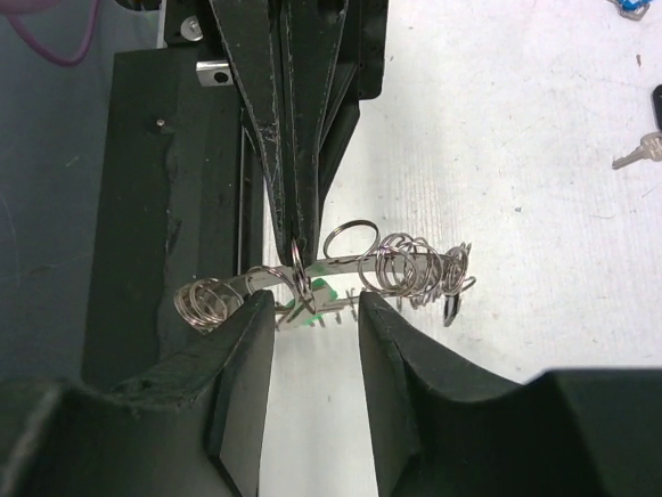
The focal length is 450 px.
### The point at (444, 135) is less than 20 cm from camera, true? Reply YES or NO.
NO

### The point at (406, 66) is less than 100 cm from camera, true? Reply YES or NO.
YES

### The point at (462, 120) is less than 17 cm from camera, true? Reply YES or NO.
NO

